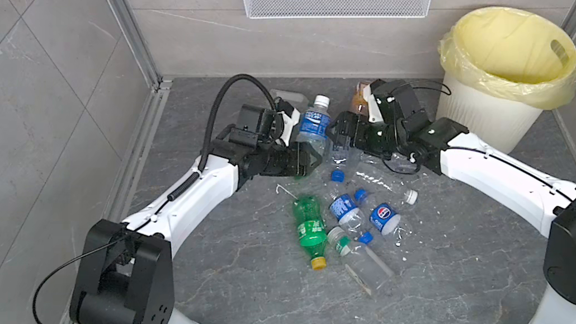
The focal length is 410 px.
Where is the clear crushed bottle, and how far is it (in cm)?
(384, 184), 94.7 cm
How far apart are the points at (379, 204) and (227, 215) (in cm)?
35.5
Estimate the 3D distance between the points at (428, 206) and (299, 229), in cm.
31.3
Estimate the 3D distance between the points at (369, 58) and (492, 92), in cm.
44.8
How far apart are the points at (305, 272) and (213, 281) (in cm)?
19.3
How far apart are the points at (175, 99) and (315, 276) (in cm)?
65.4
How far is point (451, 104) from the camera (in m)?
0.98
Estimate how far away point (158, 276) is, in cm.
44.2
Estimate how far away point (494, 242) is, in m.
0.92
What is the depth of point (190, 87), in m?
1.22
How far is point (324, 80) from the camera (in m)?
1.24
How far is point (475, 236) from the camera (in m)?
0.93
